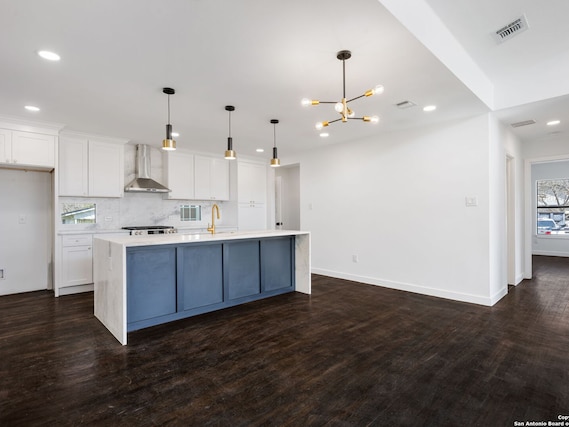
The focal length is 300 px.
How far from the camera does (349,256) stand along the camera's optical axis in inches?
213

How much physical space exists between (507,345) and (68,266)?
18.1 ft

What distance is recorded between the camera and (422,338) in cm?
290

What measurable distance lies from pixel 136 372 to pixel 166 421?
69 centimetres

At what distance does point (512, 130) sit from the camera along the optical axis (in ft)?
15.9

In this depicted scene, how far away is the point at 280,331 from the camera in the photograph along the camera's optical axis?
3060mm

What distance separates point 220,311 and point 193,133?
9.12 feet

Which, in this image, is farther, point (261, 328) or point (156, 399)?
point (261, 328)

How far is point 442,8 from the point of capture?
2502 millimetres

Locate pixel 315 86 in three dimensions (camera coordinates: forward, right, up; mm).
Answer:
(3089, 312, 1284)

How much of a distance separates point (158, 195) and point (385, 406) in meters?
5.28

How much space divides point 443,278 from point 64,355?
4441 millimetres

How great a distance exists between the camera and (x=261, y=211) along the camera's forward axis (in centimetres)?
717

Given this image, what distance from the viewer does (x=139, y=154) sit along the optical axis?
217 inches

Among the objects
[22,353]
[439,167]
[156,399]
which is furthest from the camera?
[439,167]

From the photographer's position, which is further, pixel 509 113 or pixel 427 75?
pixel 509 113

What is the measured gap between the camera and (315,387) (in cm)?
209

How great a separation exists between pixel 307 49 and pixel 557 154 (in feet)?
17.6

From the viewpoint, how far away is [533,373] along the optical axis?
227 cm

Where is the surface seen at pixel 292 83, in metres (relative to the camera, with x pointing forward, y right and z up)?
(3.02, 0.08, 1.28)

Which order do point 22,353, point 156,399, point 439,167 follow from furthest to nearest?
point 439,167 → point 22,353 → point 156,399

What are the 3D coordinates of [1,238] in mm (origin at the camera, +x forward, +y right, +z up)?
(4375, -4120, -365)

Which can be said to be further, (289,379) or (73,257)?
(73,257)
